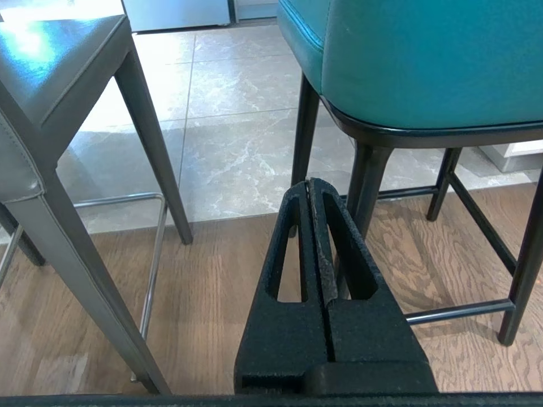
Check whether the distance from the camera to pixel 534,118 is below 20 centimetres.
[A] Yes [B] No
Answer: [B]
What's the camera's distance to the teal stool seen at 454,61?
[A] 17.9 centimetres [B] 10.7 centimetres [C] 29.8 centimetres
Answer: [C]
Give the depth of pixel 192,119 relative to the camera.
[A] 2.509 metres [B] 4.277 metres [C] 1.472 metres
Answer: [C]
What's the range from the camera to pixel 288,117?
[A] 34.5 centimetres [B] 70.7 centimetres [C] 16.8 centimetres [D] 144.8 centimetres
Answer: [D]
